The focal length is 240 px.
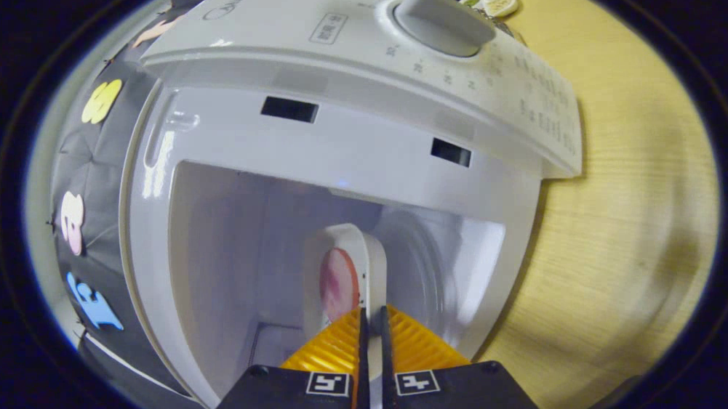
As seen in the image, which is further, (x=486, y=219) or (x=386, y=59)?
(x=486, y=219)

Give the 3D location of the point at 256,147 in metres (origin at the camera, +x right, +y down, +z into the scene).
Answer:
(-0.041, -0.026, 0.082)

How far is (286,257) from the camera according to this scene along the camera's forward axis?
368 mm

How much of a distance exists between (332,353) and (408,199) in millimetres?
84

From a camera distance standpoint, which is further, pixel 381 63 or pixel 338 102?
pixel 338 102

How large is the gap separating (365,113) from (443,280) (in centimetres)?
14.6

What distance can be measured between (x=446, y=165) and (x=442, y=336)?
5.75 inches

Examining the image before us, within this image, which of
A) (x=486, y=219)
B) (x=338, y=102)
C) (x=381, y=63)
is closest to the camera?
(x=381, y=63)

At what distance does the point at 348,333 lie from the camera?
0.330 ft

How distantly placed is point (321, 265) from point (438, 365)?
0.146m

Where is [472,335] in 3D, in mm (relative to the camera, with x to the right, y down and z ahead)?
(81, 109, 137)

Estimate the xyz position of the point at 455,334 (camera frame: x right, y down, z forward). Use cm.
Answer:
(6.8, 10.8, 14.0)

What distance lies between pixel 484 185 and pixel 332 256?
13.0cm

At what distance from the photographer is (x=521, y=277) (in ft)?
0.474

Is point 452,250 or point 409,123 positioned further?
point 452,250

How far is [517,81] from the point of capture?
0.267ft

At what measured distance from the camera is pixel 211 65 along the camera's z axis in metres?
0.057

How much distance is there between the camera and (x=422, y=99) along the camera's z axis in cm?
7.6

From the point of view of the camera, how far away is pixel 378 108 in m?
0.088

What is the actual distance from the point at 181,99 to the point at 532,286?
0.243 meters

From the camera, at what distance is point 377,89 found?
75 mm

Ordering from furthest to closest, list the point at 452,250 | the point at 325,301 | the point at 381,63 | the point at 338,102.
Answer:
1. the point at 325,301
2. the point at 452,250
3. the point at 338,102
4. the point at 381,63

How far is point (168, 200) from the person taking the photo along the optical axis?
7.4cm
